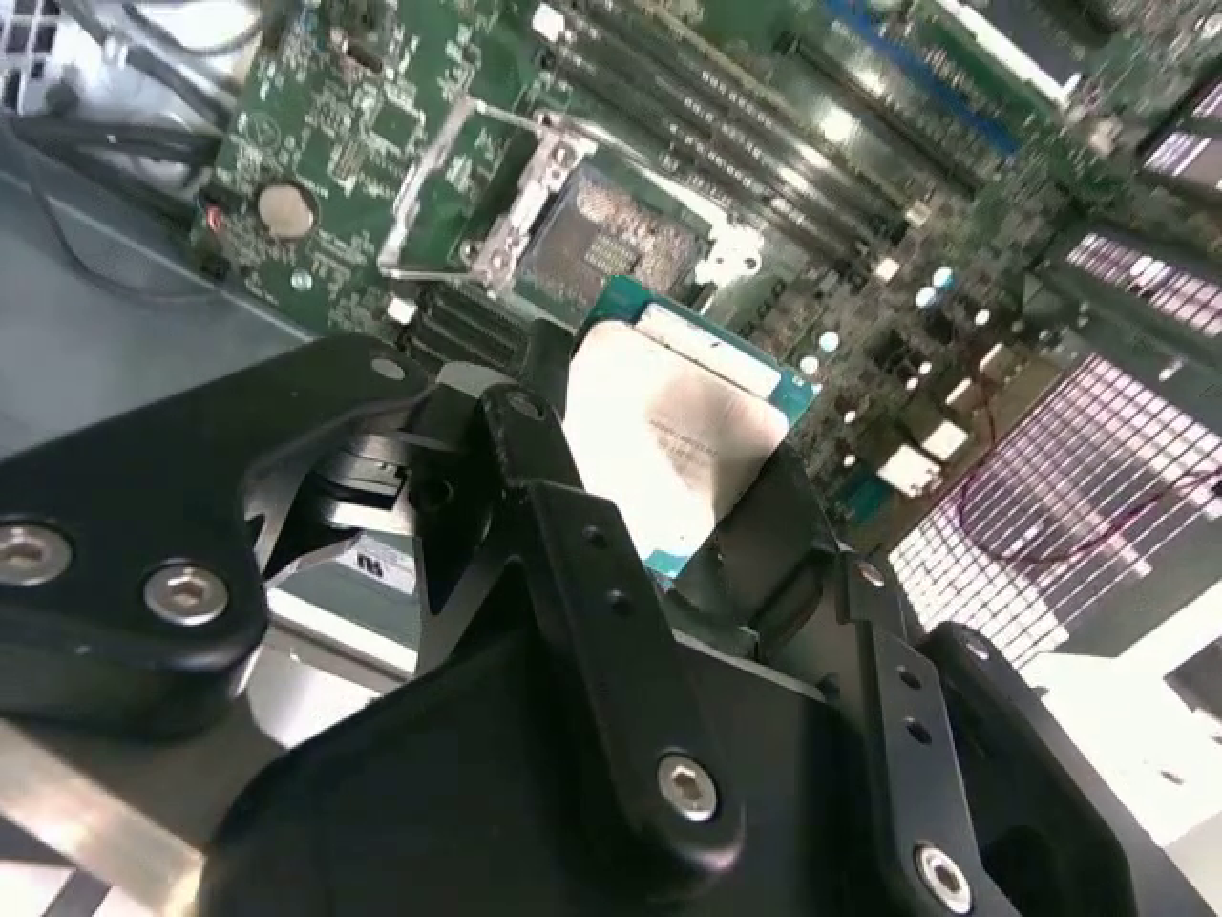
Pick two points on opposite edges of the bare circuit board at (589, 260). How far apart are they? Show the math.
Actual span ≈ 33.1 cm
Edges: (207, 260), (1035, 260)
Span in the image = 1035 − 207 = 828 px
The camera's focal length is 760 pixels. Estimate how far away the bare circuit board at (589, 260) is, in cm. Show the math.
Depth = focal length × actual span ÷ span in the image = 760 × 33.1 ÷ 828 = 30.4 cm
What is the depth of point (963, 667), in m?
0.11
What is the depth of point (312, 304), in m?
0.31
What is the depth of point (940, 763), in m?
0.08
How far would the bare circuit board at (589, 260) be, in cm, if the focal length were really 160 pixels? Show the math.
Depth = focal length × actual span ÷ span in the image = 160 × 33.1 ÷ 828 = 6.4 cm
